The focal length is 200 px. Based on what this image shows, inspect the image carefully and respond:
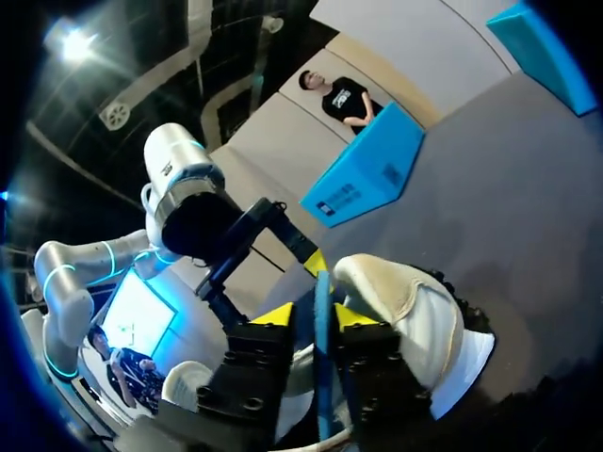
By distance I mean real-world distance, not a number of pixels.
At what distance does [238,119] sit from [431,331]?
5.595 meters

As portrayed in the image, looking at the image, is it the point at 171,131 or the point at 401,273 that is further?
the point at 171,131

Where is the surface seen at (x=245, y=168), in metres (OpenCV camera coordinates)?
(-0.674, -0.622, 1.786)

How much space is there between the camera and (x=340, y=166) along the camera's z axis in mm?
414

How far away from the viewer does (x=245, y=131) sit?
1.785m

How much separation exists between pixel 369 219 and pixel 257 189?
1510 mm

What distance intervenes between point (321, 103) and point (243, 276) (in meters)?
1.858

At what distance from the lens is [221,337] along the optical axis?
1.577 m

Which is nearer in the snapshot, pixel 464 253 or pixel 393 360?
pixel 393 360

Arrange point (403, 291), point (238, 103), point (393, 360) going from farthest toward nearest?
point (238, 103)
point (403, 291)
point (393, 360)

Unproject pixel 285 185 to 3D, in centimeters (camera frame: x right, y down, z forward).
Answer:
(-28.3, -45.4, 191.9)

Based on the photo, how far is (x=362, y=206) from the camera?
1.610 ft

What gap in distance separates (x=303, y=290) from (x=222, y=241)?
367 millimetres

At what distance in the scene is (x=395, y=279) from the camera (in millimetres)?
94

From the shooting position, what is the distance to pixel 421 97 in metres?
1.533

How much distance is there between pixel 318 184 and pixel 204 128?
203.50 inches

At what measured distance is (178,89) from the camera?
257.0 cm

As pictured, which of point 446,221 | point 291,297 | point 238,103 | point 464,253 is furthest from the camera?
point 238,103

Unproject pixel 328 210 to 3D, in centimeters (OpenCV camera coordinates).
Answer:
(4.3, -6.5, 60.8)

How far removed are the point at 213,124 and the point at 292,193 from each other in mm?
4067

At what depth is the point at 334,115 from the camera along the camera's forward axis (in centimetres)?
176.1

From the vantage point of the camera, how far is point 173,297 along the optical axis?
1484 millimetres

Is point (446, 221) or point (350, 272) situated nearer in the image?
point (350, 272)
